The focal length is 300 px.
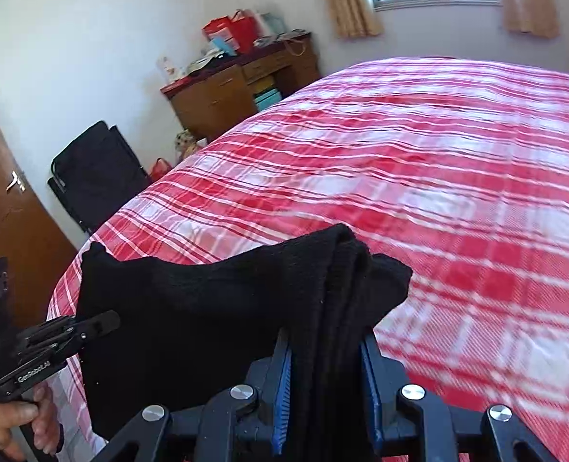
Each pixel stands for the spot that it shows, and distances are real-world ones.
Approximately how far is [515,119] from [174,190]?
2.304 ft

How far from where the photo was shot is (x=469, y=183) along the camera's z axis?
1.062 feet

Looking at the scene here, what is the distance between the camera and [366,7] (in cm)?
162.6

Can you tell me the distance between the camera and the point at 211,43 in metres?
1.964

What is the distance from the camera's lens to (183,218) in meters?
0.496

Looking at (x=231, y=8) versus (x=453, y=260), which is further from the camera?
(x=231, y=8)

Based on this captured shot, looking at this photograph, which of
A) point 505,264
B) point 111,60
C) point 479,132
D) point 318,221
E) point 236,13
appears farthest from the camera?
point 236,13

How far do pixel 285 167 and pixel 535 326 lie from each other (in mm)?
443

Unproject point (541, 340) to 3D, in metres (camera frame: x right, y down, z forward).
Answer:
(0.197, 0.082, 0.154)

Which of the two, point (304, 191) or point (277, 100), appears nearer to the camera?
point (304, 191)

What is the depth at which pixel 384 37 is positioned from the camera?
1.774 meters

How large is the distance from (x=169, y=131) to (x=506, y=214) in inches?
91.63

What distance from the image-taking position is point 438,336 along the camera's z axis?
202mm

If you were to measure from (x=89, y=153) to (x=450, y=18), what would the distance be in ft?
8.422

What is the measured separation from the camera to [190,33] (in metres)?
1.953

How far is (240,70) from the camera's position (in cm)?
178.9

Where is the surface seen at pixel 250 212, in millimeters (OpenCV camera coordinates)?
(-51, -28, 440)

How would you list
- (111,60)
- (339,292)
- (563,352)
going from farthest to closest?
(111,60), (563,352), (339,292)

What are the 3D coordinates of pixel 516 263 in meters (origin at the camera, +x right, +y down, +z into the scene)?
(0.216, 0.026, 0.215)

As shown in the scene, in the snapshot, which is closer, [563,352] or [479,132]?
[563,352]

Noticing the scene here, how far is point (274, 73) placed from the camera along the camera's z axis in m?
2.133

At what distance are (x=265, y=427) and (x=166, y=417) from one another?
0.027 m

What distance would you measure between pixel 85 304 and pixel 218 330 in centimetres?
14.7
